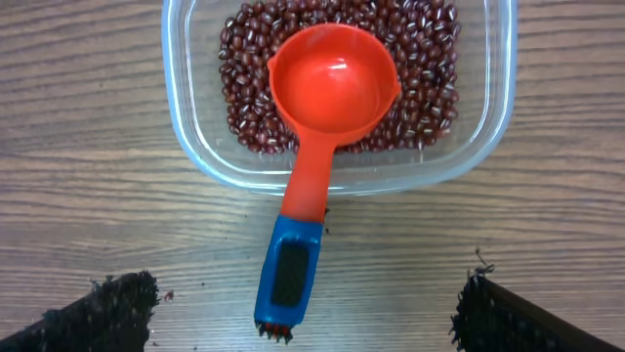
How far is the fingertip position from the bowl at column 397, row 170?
82 millimeters
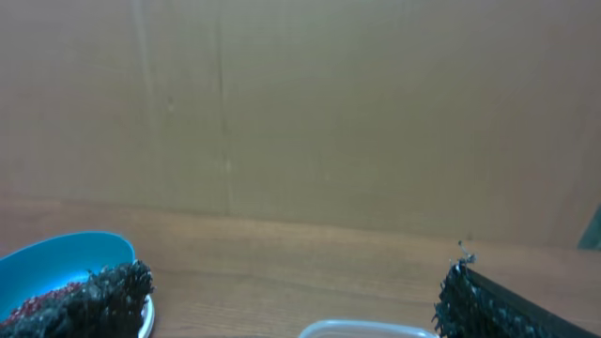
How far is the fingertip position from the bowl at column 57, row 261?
436 millimeters
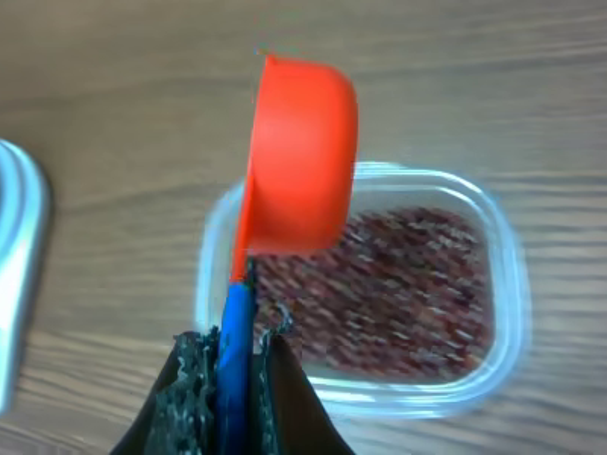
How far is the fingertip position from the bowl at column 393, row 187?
186 millimeters
